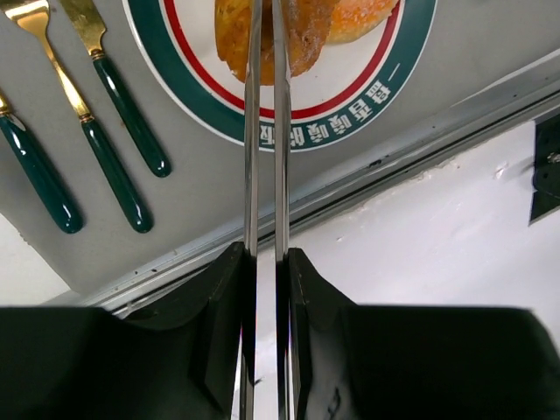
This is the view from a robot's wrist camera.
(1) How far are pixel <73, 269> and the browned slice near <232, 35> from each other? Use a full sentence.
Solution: The distance separating pixel <73, 269> and the browned slice near <232, 35> is roughly 0.198 meters.
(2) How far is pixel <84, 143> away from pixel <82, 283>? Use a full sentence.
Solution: Pixel <84, 143> and pixel <82, 283> are 0.106 meters apart.
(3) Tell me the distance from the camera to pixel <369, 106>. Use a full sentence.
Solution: The estimated depth of pixel <369, 106> from the camera is 0.247 meters.
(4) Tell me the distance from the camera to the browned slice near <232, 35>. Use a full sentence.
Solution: By my estimate, the browned slice near <232, 35> is 0.156 meters from the camera.
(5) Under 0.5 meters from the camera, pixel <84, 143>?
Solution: yes
